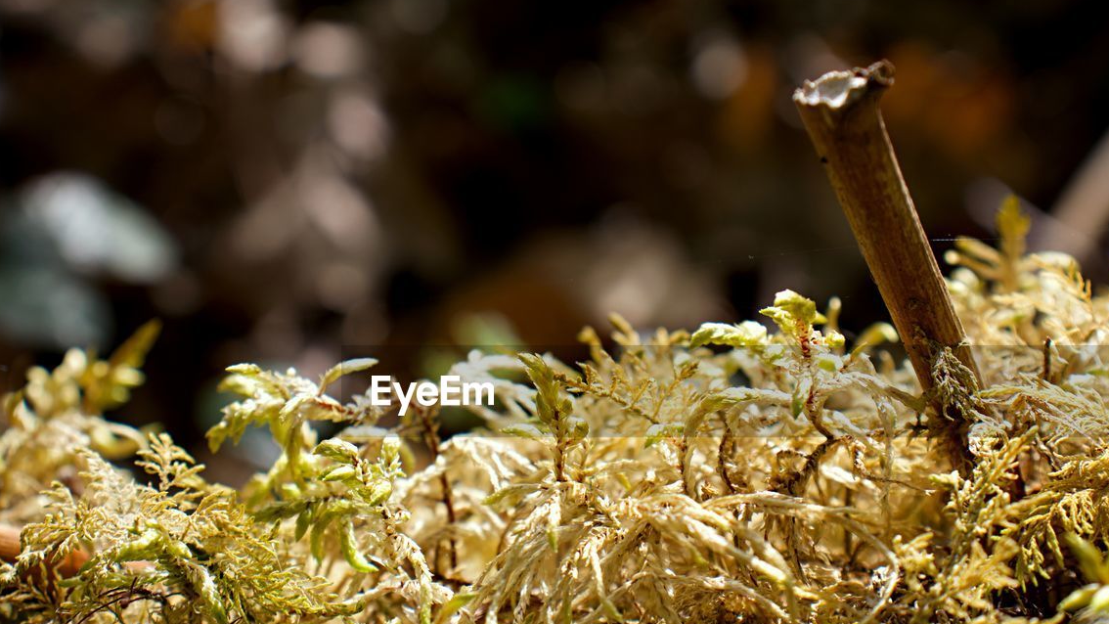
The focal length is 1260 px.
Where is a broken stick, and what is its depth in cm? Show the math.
Position in the image: (882, 210)
Edge pixels: (829, 72), (980, 383)
Apparent size = sqrt((980 - 829)^2 + (383 - 72)^2) = 346 px
Real size ≈ 4.2 cm
Distance = focal length * real size / apparent size = 1260 * 4.2 / 346 = 15.3 cm
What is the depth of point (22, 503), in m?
0.211
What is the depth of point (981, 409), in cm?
16.5
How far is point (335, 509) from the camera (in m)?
0.163
